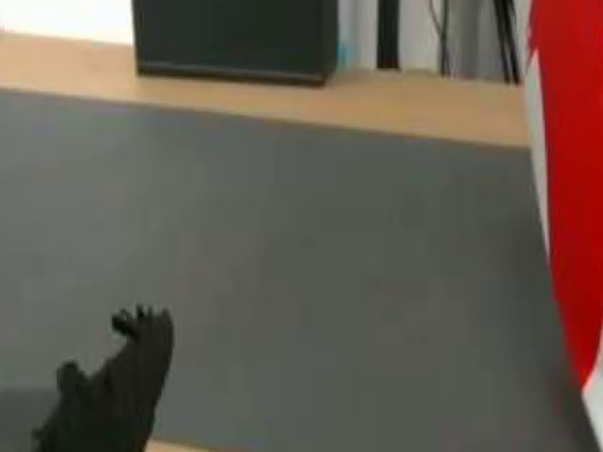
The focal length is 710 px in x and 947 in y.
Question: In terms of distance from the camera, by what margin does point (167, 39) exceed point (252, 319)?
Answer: 43.8 cm

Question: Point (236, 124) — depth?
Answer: 66.4 cm

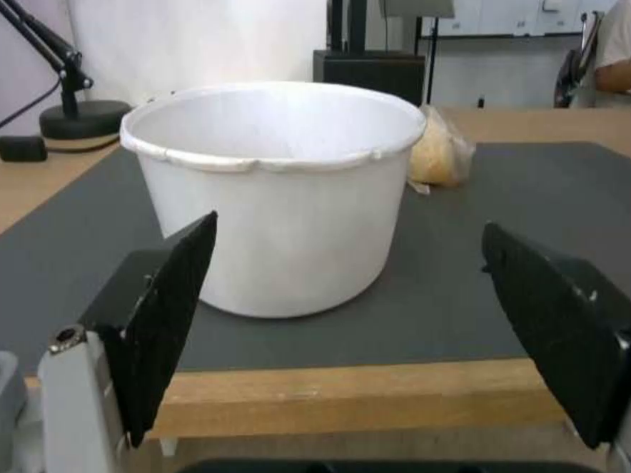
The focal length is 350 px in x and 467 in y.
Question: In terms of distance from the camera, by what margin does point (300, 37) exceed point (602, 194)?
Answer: 35.5 cm

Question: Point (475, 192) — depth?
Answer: 41.1 cm

